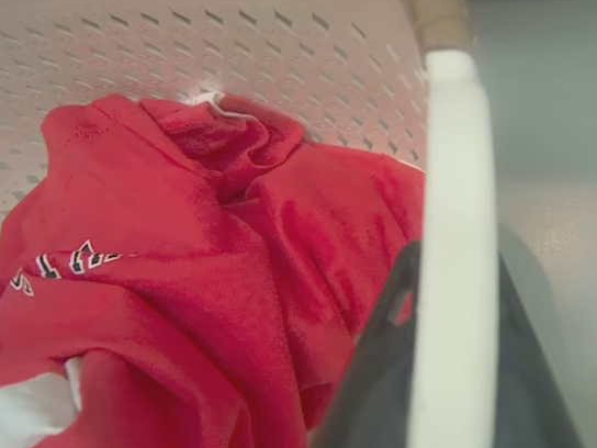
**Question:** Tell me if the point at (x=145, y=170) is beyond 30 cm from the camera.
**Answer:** no

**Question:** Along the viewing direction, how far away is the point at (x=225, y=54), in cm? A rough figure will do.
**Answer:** 20 cm, roughly.

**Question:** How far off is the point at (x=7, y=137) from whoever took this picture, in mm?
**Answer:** 250 mm from the camera.

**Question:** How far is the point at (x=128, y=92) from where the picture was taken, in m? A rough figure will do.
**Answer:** Roughly 0.23 m.

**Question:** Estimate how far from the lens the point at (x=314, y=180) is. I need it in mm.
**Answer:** The point at (x=314, y=180) sits about 196 mm away.

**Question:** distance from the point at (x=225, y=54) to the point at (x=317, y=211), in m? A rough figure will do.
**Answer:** Just about 0.06 m.

